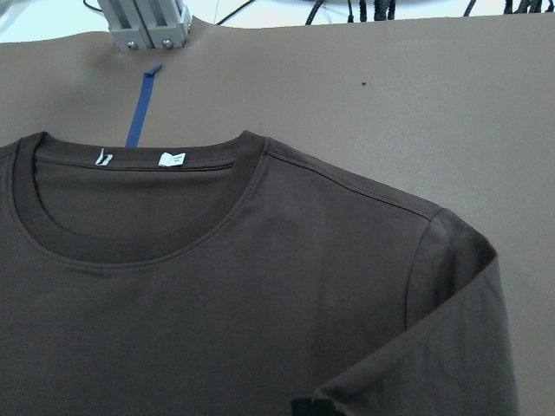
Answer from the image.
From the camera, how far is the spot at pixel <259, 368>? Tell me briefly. Somewhere near 23 centimeters.
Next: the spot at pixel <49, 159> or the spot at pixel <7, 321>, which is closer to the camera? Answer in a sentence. The spot at pixel <7, 321> is closest.
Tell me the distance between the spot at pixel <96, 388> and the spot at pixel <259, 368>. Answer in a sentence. I get 9 centimeters.
